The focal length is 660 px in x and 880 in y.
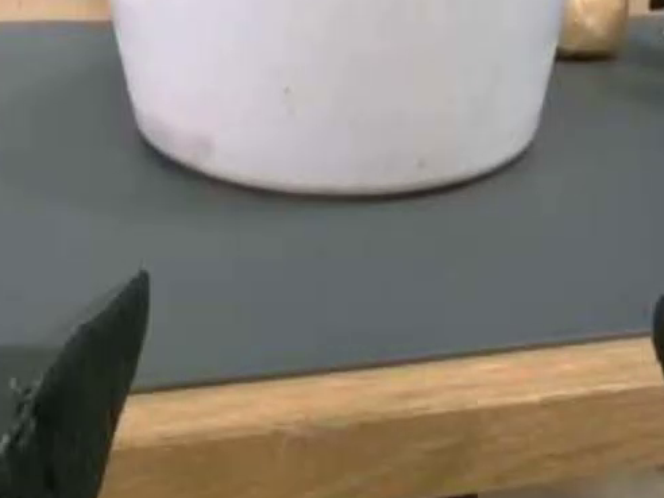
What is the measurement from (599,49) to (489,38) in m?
0.233

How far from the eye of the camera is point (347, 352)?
181mm

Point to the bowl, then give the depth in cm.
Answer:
(335,3), 22.6 cm

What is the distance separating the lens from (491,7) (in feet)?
0.785

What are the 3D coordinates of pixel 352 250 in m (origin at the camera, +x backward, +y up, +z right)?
(-0.228, 0.000, 0.007)

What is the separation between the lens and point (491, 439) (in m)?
0.170

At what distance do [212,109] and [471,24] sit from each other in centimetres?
9.8

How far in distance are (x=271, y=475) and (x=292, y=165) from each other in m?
0.113

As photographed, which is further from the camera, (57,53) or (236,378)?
(57,53)

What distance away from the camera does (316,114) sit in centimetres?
24.4

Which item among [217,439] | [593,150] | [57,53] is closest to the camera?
[217,439]

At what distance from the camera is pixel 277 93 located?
0.242m

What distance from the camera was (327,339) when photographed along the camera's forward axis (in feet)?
0.613

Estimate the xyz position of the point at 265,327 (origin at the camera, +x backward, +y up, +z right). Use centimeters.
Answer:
(-19.0, -1.7, -1.9)

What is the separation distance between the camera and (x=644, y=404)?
0.575ft

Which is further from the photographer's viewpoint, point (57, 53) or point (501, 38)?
point (57, 53)

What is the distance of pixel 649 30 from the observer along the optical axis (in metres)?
0.529

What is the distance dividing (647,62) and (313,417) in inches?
14.70
